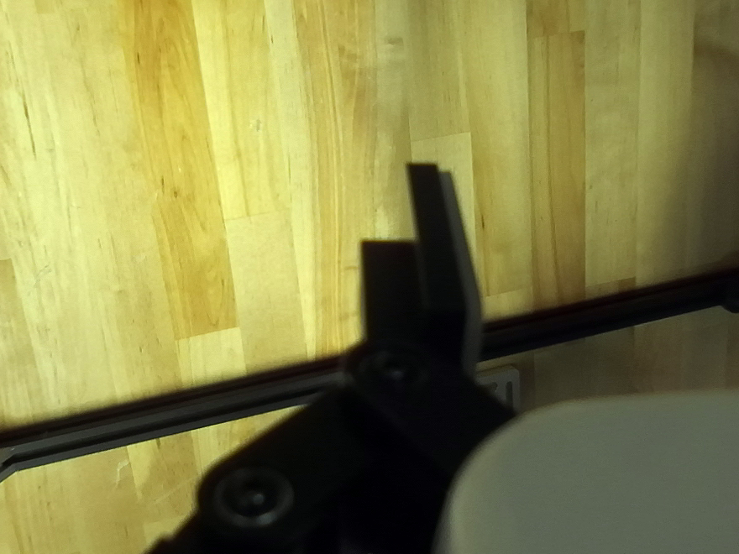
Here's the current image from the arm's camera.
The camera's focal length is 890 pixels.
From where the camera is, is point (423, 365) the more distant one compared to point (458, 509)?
yes
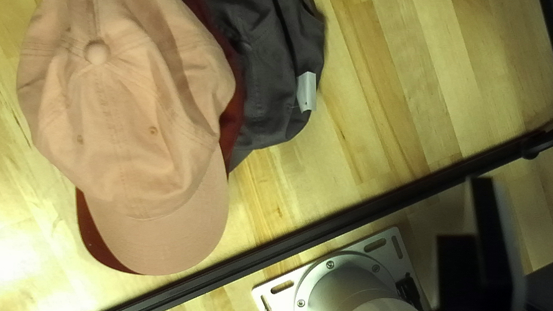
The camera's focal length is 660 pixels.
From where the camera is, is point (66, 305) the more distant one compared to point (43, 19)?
yes
